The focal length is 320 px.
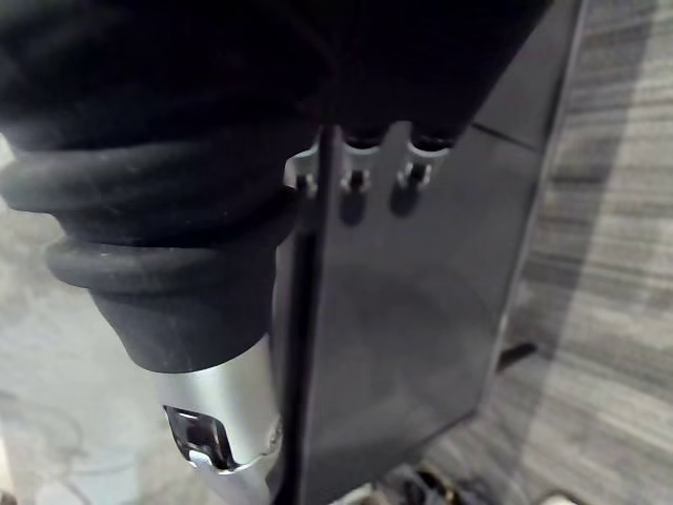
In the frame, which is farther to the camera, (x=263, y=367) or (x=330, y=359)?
(x=330, y=359)

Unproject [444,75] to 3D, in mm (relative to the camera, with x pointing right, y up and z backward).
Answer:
(25, 42, -69)

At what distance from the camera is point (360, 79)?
0.218ft

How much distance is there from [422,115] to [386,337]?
29.4cm

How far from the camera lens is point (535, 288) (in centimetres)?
58.3

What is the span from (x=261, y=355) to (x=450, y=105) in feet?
0.257

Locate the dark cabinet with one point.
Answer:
(409, 317)

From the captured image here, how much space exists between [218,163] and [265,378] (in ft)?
0.187

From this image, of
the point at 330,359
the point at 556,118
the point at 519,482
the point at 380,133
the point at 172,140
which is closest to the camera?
the point at 172,140

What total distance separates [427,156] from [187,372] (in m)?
0.111

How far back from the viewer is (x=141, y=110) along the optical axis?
0.041m

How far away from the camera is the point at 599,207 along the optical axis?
0.496m

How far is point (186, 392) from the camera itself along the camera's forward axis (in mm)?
72

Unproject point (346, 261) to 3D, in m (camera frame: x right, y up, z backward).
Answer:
(0.016, 0.003, -0.289)

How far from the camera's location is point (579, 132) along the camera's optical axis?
0.504 meters

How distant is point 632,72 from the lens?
44.2cm

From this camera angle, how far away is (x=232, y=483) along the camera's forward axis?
8.7cm
